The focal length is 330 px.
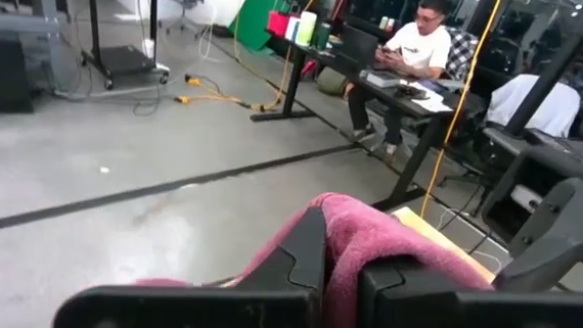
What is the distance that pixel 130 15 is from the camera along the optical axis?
13.205 ft

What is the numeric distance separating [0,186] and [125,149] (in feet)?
2.324

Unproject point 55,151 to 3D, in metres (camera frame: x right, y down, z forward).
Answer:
(-1.460, -0.076, 2.008)

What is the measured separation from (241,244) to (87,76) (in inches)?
91.79

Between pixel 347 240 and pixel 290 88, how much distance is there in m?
3.295

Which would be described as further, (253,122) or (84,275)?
(253,122)

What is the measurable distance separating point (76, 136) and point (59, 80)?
774mm

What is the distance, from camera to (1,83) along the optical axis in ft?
7.132

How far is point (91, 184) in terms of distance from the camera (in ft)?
6.093

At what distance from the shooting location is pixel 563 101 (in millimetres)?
2362

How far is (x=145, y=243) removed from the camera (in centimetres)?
162.2

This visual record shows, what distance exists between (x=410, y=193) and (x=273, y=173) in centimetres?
111.0

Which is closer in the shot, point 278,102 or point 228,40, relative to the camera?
point 278,102

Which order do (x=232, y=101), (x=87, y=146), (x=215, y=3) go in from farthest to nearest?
(x=215, y=3)
(x=232, y=101)
(x=87, y=146)

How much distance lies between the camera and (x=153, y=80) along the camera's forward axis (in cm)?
322.8

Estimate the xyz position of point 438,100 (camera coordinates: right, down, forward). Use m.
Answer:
(0.937, -0.406, 2.126)

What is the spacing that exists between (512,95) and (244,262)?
234.3cm

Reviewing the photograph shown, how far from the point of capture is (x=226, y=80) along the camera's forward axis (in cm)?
390.3

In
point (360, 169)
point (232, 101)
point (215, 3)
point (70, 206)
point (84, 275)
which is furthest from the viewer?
point (215, 3)

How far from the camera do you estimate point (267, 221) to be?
202.4cm

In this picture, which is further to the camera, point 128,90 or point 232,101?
point 232,101

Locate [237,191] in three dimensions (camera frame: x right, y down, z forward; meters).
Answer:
(-0.358, 0.183, 2.195)

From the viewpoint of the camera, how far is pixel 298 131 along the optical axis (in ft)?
10.634
